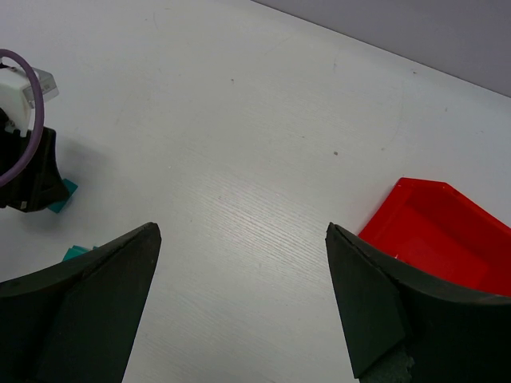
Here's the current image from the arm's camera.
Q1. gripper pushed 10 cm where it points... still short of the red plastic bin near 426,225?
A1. Yes.

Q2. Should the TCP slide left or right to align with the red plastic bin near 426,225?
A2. Right.

